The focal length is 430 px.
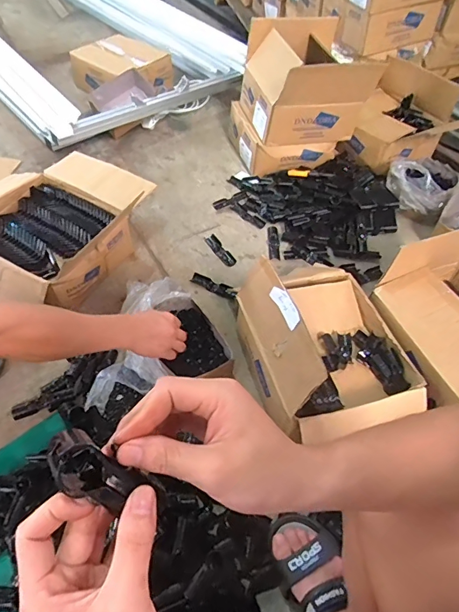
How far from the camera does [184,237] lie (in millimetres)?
1237

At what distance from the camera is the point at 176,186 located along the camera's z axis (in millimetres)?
1392

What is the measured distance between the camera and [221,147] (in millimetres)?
1513

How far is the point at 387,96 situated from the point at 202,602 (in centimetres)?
160.8

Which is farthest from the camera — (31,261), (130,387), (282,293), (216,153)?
(216,153)

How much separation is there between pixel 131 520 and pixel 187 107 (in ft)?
5.395

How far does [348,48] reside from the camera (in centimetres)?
149.9

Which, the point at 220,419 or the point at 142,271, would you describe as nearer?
the point at 220,419

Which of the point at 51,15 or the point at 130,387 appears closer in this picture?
the point at 130,387

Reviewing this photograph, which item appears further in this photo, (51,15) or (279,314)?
(51,15)

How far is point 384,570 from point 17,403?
76.6 centimetres

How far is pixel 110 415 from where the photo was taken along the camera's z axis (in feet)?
2.936

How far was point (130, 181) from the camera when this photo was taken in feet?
3.762

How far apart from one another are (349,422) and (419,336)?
0.250 meters

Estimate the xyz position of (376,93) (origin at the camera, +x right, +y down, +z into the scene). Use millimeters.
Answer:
(518, -750, 1507)

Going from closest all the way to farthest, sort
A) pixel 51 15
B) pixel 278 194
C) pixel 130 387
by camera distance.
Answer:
pixel 130 387
pixel 278 194
pixel 51 15

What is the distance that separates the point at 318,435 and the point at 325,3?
149.7 cm

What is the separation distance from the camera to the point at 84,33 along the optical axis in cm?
187.4

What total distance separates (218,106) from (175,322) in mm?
1179

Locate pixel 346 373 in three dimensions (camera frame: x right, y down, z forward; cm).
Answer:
(24.3, 13.9, 92.0)

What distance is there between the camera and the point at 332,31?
1.314 m

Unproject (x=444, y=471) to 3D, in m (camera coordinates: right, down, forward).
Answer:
(0.168, 0.129, 0.351)

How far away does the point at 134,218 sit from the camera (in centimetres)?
128.2
